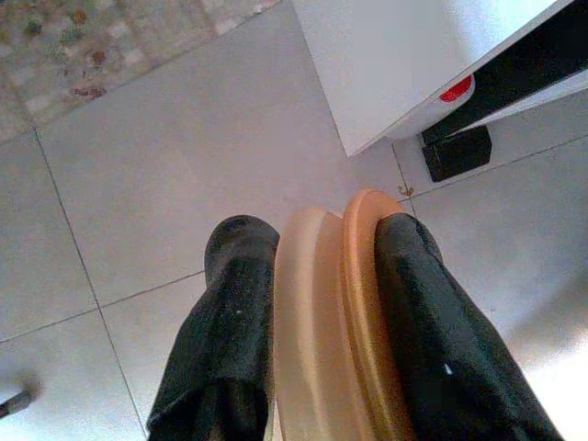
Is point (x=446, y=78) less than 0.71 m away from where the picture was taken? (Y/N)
Y

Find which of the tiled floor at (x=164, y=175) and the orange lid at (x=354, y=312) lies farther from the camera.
tiled floor

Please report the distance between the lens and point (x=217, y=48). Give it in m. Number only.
0.654

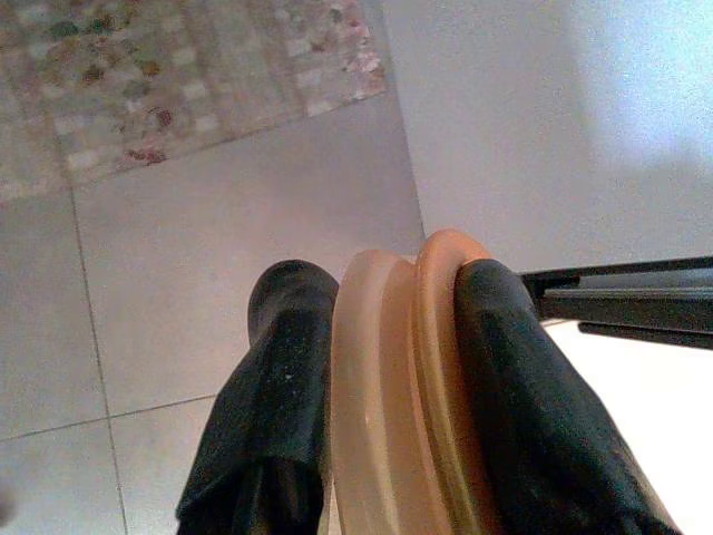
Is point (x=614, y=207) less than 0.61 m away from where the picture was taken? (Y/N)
Y

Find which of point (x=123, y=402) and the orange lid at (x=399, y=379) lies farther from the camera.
point (x=123, y=402)

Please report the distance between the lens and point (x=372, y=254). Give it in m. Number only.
0.105

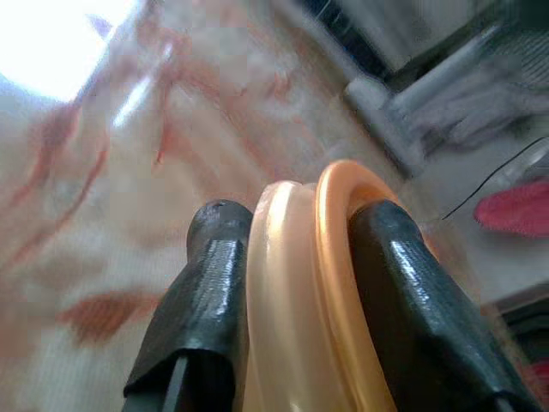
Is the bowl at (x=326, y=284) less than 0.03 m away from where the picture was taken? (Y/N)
N

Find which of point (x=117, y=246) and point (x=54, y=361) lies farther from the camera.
point (x=117, y=246)

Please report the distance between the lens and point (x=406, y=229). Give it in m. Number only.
0.076

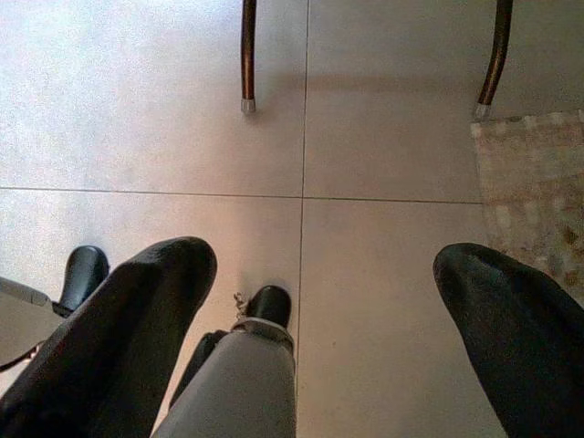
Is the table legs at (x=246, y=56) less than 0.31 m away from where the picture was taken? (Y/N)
N

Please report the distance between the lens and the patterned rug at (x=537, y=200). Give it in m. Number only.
0.656

